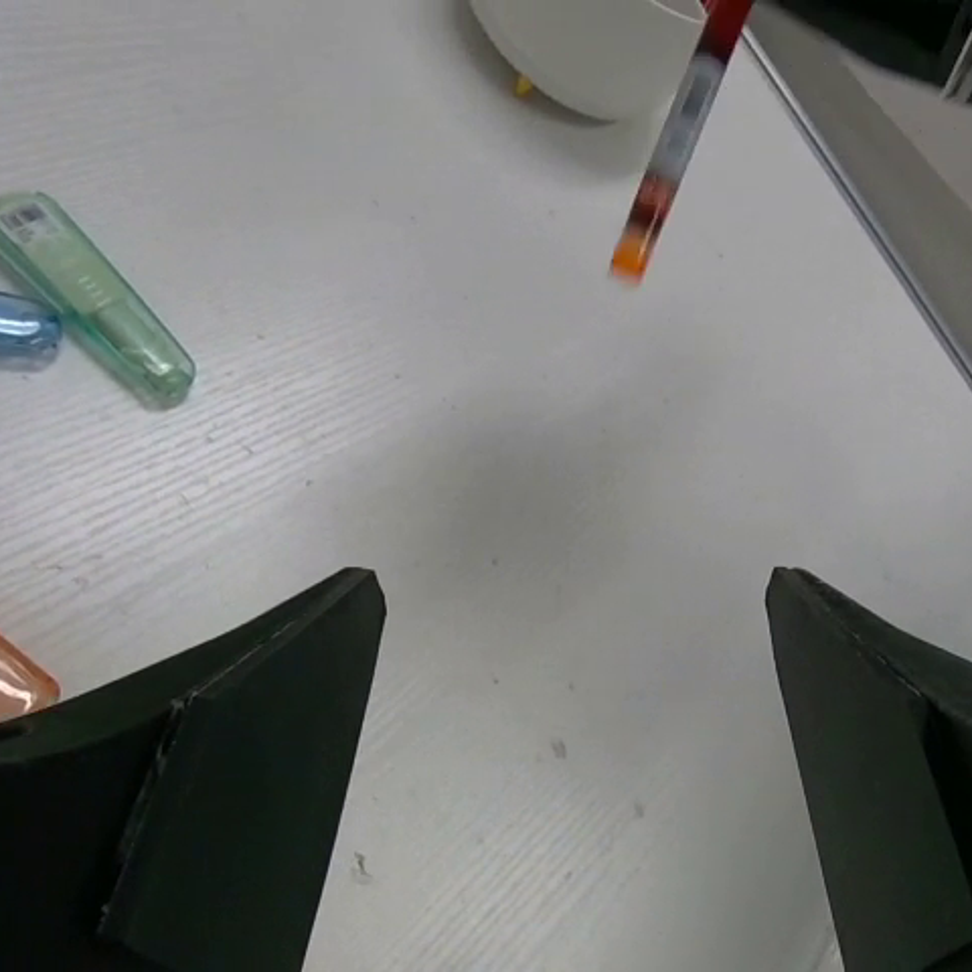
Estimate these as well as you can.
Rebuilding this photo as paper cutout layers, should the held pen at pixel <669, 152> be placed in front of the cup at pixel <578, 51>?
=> yes
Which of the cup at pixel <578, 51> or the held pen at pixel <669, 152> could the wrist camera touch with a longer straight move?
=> the cup
